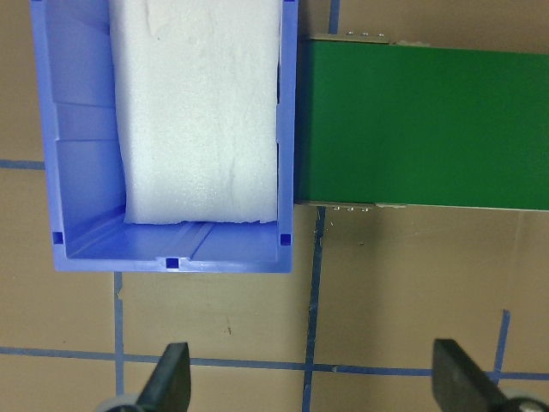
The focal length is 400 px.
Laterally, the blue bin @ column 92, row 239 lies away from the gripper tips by 187 millimeters left.
